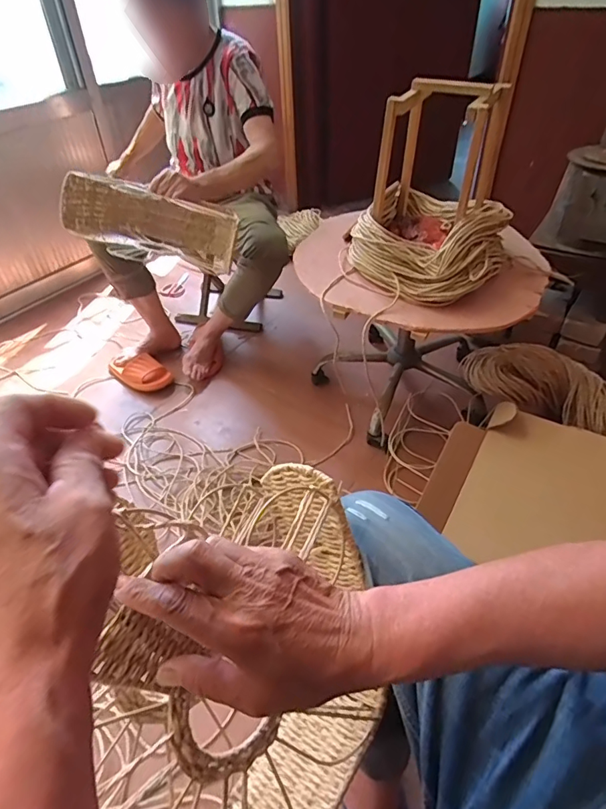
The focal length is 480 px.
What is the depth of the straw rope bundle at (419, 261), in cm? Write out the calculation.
Endpoints: (347, 251), (504, 251)
Actual span ≈ 33.7 cm
Span in pixels = 504 - 347 = 157 px
Distance = focal length × actual span / span in pixels = 480 × 33.7 / 157 = 103.0 cm
